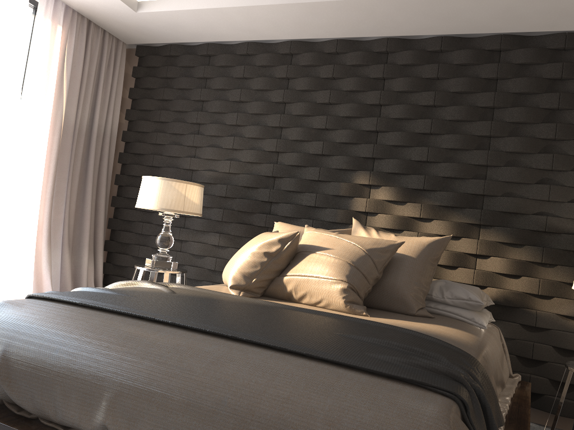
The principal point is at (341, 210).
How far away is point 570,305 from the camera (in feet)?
9.84

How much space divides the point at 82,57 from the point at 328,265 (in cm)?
295

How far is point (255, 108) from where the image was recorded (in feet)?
13.0

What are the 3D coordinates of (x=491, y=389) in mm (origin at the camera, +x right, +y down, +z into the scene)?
(569, 681, 1866)

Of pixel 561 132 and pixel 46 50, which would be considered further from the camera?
pixel 46 50

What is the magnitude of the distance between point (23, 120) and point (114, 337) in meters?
2.72

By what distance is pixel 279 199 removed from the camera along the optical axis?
3818 mm

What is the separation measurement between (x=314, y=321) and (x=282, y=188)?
1978 millimetres

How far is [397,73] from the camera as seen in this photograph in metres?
3.58

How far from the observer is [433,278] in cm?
336

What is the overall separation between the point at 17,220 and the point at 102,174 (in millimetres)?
871

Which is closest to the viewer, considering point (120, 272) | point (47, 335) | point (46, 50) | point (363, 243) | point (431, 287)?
point (47, 335)

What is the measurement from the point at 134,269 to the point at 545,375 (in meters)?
3.31

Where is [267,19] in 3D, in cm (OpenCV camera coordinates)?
(-54, -140, 360)

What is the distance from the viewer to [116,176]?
4.43m

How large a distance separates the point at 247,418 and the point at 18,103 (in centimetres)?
334

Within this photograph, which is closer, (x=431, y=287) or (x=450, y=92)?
(x=431, y=287)

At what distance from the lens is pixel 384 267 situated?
2.66 meters

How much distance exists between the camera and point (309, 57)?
3835 mm

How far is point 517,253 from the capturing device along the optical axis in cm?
317

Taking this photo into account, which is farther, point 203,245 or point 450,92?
point 203,245

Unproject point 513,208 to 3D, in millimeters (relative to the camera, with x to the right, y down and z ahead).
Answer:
(1107, -10, 3175)

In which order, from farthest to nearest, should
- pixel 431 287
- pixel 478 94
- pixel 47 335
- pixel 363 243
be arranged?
pixel 478 94 > pixel 431 287 > pixel 363 243 > pixel 47 335
